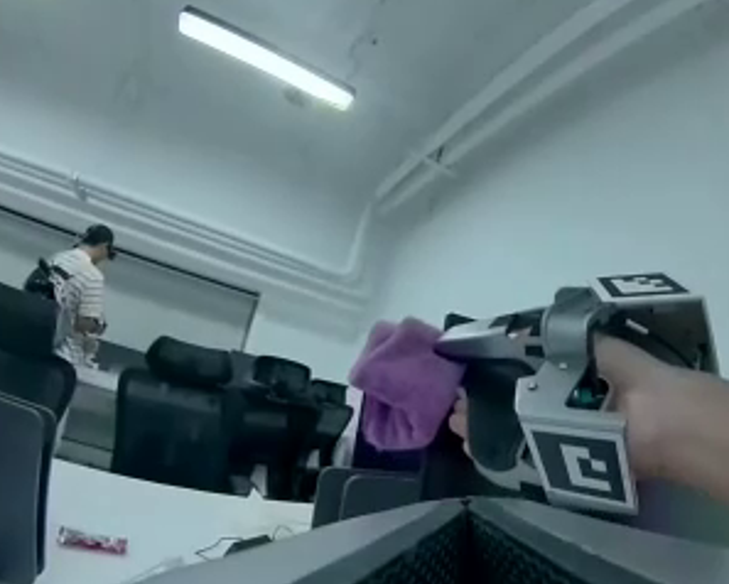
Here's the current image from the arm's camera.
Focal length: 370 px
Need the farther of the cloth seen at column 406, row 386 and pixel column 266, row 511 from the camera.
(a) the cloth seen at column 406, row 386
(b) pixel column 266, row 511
(b) pixel column 266, row 511
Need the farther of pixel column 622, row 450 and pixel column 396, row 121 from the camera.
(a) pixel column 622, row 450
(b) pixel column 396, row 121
(b) pixel column 396, row 121
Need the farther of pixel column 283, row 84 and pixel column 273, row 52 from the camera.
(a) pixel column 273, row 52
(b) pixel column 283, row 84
(b) pixel column 283, row 84
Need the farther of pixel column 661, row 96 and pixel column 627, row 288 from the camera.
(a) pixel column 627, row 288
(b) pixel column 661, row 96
(b) pixel column 661, row 96
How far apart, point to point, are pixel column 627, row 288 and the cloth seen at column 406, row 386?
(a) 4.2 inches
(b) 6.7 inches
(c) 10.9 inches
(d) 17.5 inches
(b) 6.7 inches
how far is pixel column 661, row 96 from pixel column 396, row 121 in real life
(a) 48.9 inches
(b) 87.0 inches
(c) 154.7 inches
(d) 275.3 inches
(b) 87.0 inches
